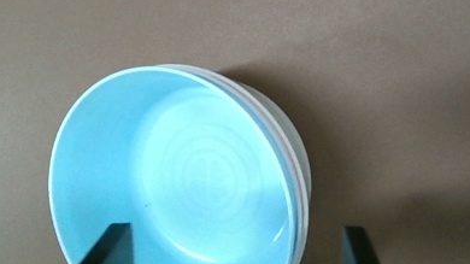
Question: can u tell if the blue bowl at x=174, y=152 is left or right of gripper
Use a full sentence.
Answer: From the hand's current position, the blue bowl at x=174, y=152 is to the left.

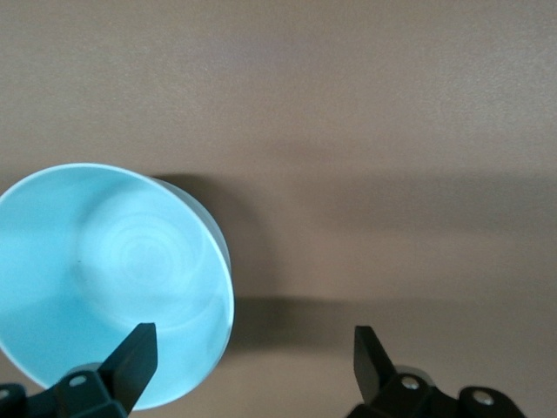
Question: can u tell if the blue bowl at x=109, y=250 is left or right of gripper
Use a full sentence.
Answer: From the hand's current position, the blue bowl at x=109, y=250 is to the left.

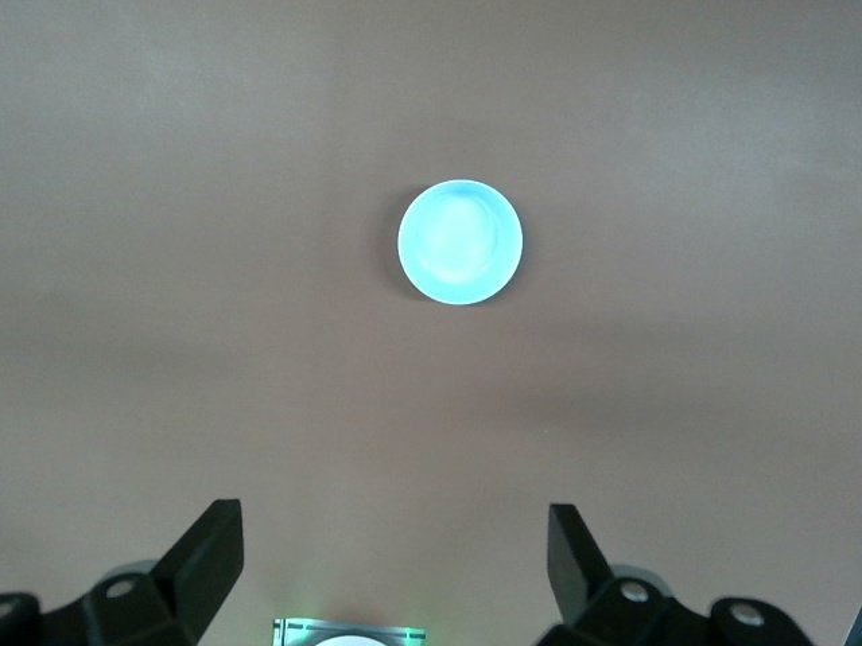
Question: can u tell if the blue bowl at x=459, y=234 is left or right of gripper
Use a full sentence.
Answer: From the hand's current position, the blue bowl at x=459, y=234 is to the right.

